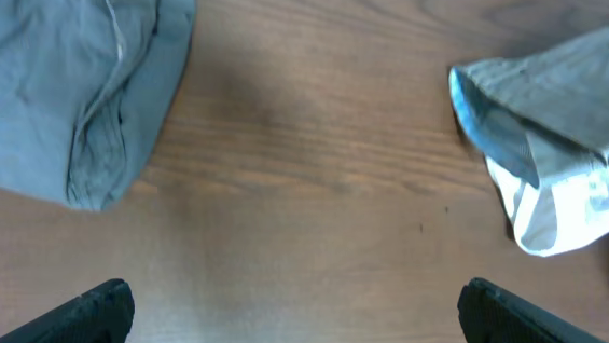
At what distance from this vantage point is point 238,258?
30.6cm

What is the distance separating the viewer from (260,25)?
0.376 meters

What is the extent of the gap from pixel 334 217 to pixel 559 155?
0.623 ft

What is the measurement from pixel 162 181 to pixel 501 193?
0.363 meters

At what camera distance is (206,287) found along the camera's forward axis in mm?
293

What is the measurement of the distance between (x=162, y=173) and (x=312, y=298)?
0.572 ft

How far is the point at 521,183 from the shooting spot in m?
0.386

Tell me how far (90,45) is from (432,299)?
0.377 metres

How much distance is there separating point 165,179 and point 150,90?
0.256 feet

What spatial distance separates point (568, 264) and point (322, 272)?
0.295 meters

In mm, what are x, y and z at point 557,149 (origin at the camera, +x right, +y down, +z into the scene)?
(197, -17, 273)

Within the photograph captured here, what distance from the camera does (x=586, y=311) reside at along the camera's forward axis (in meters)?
0.390

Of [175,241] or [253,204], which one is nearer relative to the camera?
[175,241]

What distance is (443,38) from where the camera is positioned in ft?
1.449

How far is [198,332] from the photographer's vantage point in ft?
0.926

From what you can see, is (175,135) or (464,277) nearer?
(175,135)

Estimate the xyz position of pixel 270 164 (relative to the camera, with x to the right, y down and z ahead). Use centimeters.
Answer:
(-3.3, -0.7, 33.7)

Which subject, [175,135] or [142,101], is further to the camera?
[175,135]

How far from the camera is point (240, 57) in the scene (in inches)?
14.14

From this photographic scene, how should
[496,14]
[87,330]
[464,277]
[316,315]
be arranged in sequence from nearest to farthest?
[87,330], [316,315], [464,277], [496,14]

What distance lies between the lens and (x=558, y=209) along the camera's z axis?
14.09 inches

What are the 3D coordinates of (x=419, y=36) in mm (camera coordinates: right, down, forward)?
(141, -166, 432)

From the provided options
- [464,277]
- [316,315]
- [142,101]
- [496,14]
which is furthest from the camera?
[496,14]
